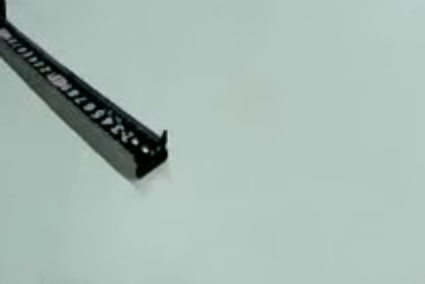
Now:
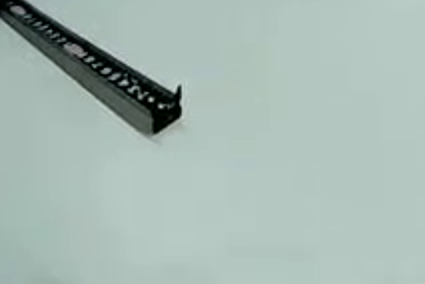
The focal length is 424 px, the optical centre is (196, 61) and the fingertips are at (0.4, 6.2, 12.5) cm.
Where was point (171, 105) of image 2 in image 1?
[156, 150]
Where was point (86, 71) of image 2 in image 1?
[70, 106]
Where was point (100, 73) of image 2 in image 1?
[84, 109]
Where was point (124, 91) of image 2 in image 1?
[108, 130]
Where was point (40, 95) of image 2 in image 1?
[23, 128]
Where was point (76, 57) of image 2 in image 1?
[60, 89]
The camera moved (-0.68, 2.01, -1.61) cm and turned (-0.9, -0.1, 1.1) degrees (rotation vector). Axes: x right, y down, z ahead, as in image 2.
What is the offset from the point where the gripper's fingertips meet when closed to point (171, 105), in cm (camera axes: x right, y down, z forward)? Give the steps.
Match in image 1: (156, 150)
Lens distortion: small
With the camera's turn undone = (156, 150) rotated by (0.9, 0.1, -1.1) degrees = (159, 144)
Parallax in y = 144 − 105 = 39 px
Pixels from centre = 144 − 61 = 83 px
Depth = (focal length × move down − pixels from centre × move ahead) / parallax = (424 × 2.01 − 83 × (-1.61)) / 39 = (852.24 − (-133.63)) / 39 = 985.87 / 39 = 25.3 cm
Right of the camera = (x − centre x) × depth / focal length = (171 − 196) × 25.3 / 424 = -1.5 cm
Down from the camera = (y − centre y) × depth / focal length = (105 − 61) × 25.3 / 424 = 2.6 cm
From the fingertips = (right, down, depth) − fingertips = (-1.5, 2.6, 25.3) − (0.4, 6.2, 12.5) = (-1.9, -3.6, 12.8) cm
Between the fingers? no
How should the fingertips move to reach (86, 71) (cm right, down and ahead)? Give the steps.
Match in image 1: (70, 106)
Lens distortion: small
With the camera's turn undone = (70, 106) rotated by (0.9, 0.1, -1.1) degrees = (72, 102)
Parallax in y = 102 − 71 = 31 px
Pixels from centre = 102 − 61 = 41 px
Depth = (focal length × move down − pixels from centre × move ahead) / parallax = (424 × 2.01 − 41 × (-1.61)) / 31 = (852.24 − (-66.01)) / 31 = 918.25 / 31 = 29.6 cm
Right of the camera ≈ -7.9 cm
Down from the camera ≈ 0.7 cm
From the fingertips = (right, down, depth) − fingertips = (-7.9, 0.7, 29.6) − (0.4, 6.2, 12.5) = (-8.3, -5.5, 17.1) cm
Between the fingers? no
